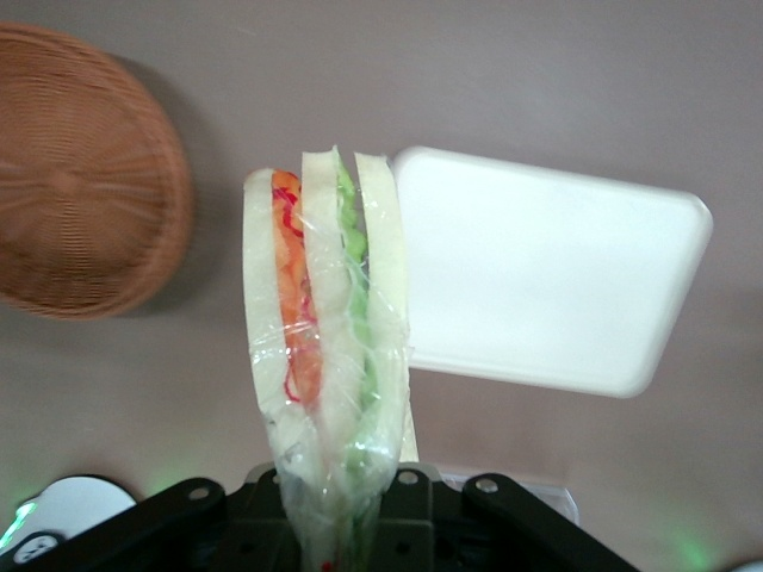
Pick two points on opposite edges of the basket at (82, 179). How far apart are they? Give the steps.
Real size: about 27.3 cm
Edge pixels: (97, 49), (97, 317)
Apparent size = 317 - 49 = 268 px
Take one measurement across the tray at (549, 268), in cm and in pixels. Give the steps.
Real size: about 27.1 cm
Edge pixels: (520, 382), (557, 171)
Apparent size = sqrt((557 - 520)^2 + (382 - 171)^2) = 214 px
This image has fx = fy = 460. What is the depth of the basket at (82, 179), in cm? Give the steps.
Depth = focal length * real size / apparent size = 460 * 27.3 / 268 = 46.9 cm
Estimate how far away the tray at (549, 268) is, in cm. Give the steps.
Depth = focal length * real size / apparent size = 460 * 27.1 / 214 = 58.3 cm
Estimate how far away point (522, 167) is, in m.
0.522
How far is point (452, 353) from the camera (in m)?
0.595
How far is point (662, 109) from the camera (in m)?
0.504
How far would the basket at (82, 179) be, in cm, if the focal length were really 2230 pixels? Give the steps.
Depth = focal length * real size / apparent size = 2230 * 27.3 / 268 = 227.2 cm
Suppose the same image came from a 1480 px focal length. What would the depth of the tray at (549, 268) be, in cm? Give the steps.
Depth = focal length * real size / apparent size = 1480 * 27.1 / 214 = 187.4 cm
